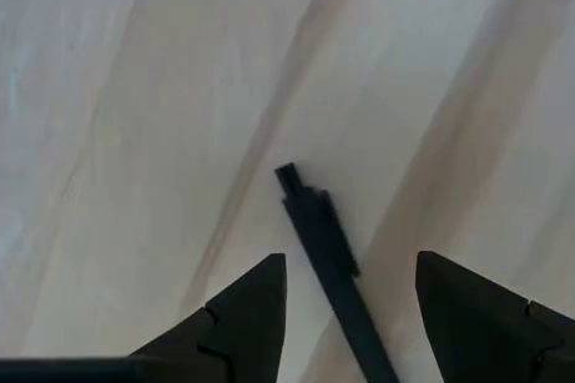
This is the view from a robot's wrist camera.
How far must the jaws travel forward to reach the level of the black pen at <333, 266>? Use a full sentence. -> Looking down the gripper's axis, the fingertips are behind the black pen at <333, 266> by 1.7 cm.
